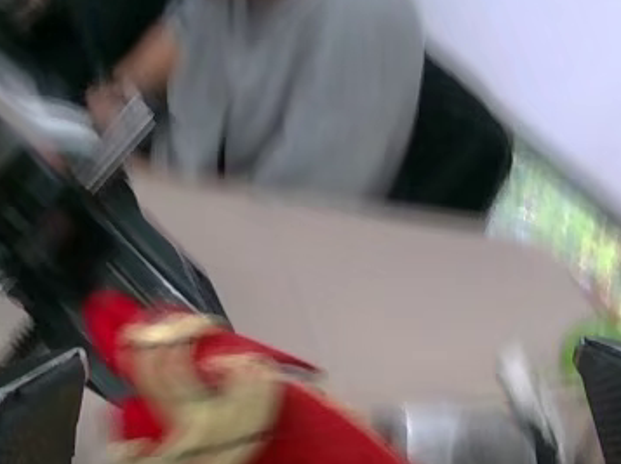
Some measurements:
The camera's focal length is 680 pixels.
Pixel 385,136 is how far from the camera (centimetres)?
around 85.0 centimetres

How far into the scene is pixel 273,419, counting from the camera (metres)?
around 0.125 metres

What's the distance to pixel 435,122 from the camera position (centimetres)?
around 89.0 centimetres

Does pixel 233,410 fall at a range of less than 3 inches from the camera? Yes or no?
no

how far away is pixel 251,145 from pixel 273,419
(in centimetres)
around 80.0 centimetres

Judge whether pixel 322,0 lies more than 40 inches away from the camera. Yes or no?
no

